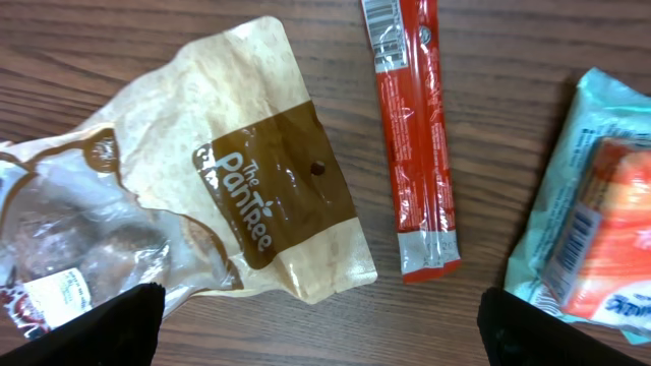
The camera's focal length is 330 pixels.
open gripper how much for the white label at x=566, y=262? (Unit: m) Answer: 0.012 m wide.
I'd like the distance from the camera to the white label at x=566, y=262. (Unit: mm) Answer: It's 141 mm away.
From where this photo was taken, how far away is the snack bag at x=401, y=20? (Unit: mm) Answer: I'd say 144 mm.
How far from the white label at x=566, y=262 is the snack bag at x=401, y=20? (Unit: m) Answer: They're about 0.127 m apart.
